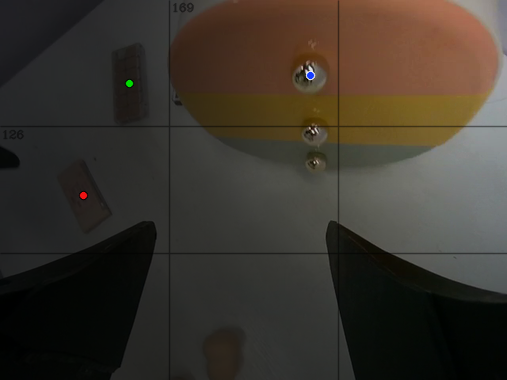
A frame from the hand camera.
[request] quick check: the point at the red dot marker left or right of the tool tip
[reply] left
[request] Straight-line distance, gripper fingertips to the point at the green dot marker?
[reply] 408 millimetres
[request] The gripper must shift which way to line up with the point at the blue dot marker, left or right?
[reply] right
